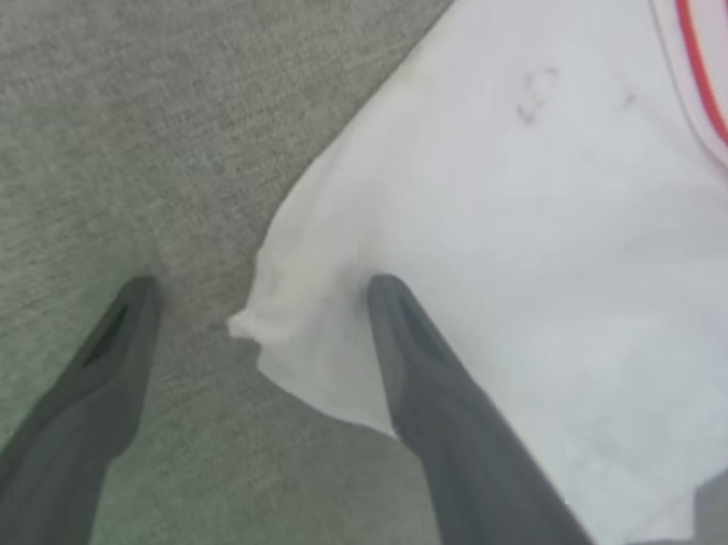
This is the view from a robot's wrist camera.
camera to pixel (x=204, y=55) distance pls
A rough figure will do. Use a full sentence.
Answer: Relative to the camera, pixel (x=204, y=55) sits at a depth of 9 cm.
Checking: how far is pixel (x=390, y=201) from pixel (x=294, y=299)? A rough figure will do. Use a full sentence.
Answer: In the real scene, pixel (x=390, y=201) and pixel (x=294, y=299) are separated by 3 cm, point to point.
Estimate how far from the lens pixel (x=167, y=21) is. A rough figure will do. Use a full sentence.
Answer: From where the picture was taken, pixel (x=167, y=21) is about 9 cm away.
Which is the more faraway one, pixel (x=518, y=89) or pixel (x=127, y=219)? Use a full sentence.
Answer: Between pixel (x=518, y=89) and pixel (x=127, y=219), the object deeper in the scene is pixel (x=518, y=89).
